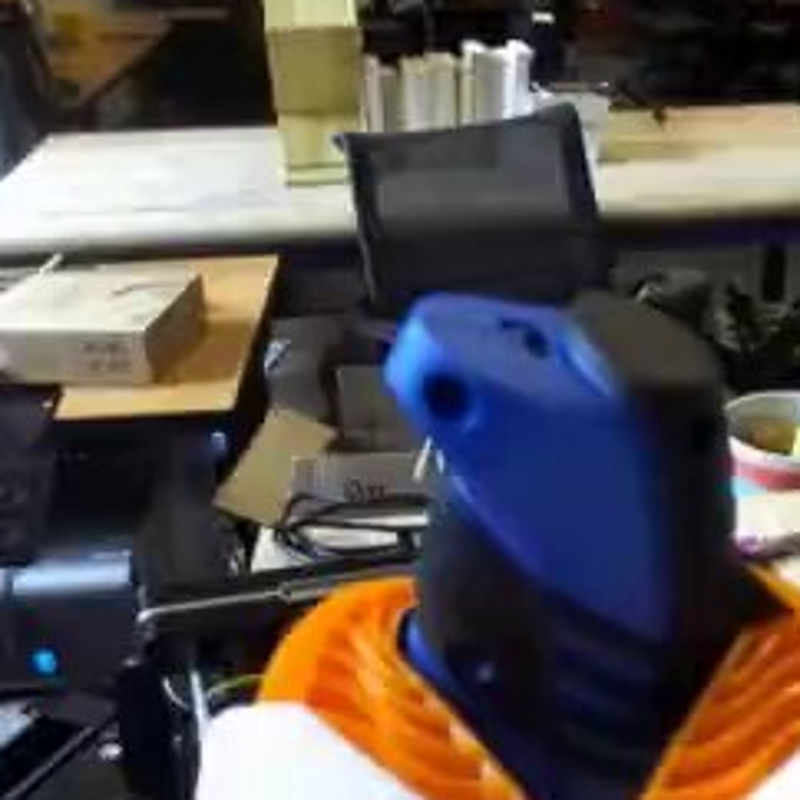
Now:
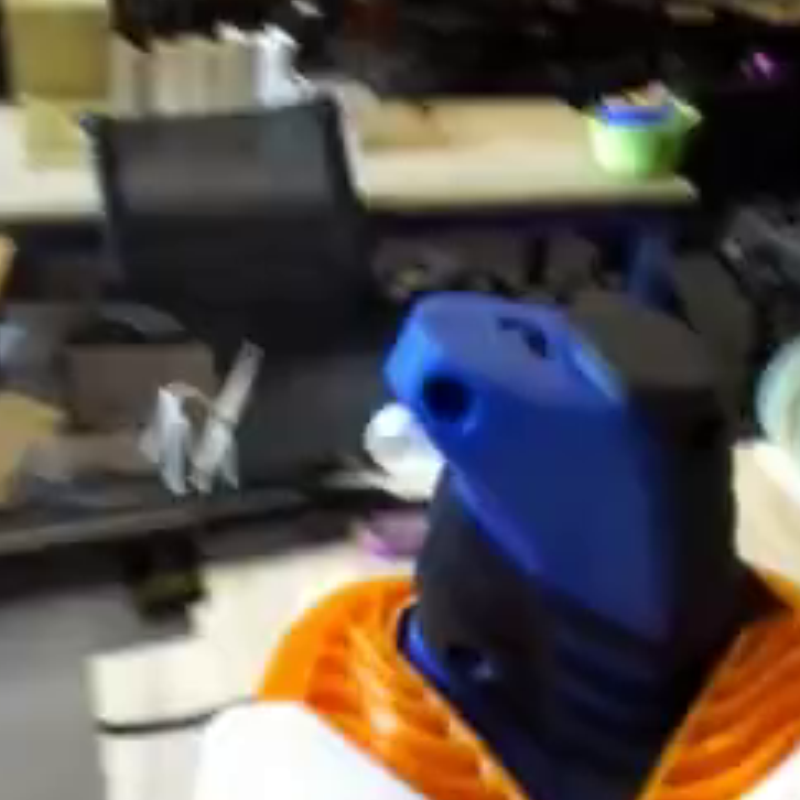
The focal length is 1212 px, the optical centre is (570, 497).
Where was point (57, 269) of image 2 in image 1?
[320, 287]
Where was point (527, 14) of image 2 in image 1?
[756, 11]
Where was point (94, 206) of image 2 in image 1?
[350, 224]
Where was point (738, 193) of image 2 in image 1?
out of view
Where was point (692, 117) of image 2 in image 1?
out of view
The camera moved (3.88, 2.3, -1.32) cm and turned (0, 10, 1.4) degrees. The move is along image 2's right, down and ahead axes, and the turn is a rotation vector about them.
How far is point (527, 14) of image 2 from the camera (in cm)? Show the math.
In image 1: (756, 11)
Lens distortion: small
Corrected for the turn = (756, 11) rotated by (0, -10, -1.4) degrees = (531, 14)
Parallax in x = 531 - 527 = 4 px, too small to triangulate
Depth by eye ~ 450.7 cm
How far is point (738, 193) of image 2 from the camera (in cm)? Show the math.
In image 1: out of view, so can't triangulate
Depth by eye ~ 399.1 cm
